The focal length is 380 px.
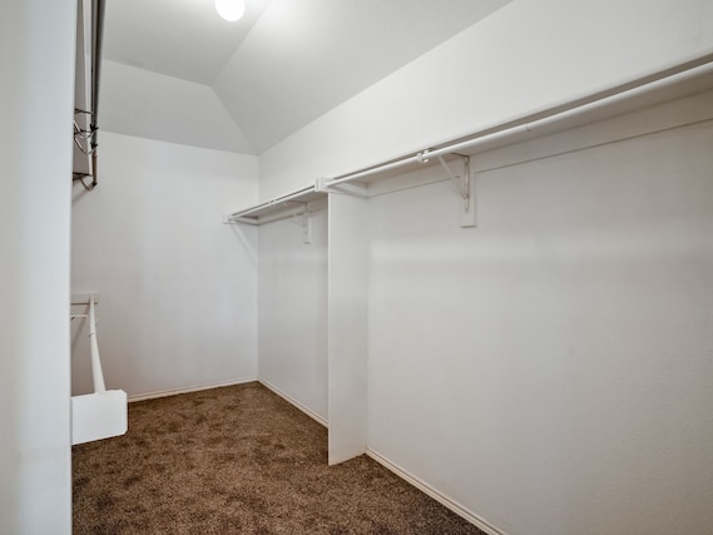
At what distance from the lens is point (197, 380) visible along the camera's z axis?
401cm

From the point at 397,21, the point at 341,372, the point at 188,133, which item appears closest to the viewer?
the point at 397,21

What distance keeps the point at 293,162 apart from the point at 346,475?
8.63 feet

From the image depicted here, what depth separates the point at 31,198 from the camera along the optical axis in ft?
2.44

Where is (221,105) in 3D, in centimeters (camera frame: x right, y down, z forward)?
(-133, -159, 373)

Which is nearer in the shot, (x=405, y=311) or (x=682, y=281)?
(x=682, y=281)

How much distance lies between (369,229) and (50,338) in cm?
202

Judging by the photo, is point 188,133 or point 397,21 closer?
point 397,21

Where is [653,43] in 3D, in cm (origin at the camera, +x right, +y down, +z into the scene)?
(99, -75, 125)

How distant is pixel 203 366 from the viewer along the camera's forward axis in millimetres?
4039

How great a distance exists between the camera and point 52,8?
77 cm

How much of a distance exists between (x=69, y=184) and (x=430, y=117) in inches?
69.6

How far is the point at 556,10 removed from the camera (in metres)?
1.50

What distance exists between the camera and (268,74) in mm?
3010

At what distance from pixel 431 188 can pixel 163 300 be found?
9.97ft

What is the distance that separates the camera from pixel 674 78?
1.06 meters

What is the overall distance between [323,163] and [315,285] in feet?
3.35

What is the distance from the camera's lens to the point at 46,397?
2.48 feet

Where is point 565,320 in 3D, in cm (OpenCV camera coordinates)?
(86, 22, 154)

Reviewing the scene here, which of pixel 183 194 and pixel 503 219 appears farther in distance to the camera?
pixel 183 194

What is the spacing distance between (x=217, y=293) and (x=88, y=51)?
234 centimetres

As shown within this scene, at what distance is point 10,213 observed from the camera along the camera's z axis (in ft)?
2.39

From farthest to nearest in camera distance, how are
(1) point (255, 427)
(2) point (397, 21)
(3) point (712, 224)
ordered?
(1) point (255, 427) → (2) point (397, 21) → (3) point (712, 224)
